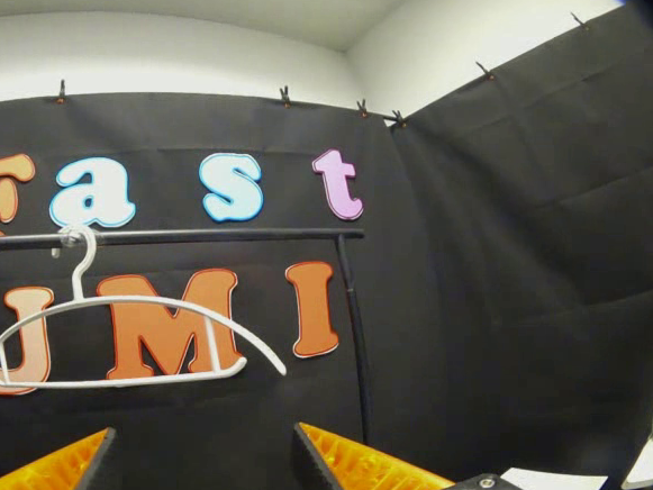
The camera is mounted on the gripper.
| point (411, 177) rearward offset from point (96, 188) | 77 centimeters |
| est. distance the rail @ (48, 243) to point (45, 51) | 184 centimeters |
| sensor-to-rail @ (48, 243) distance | 31 centimeters |
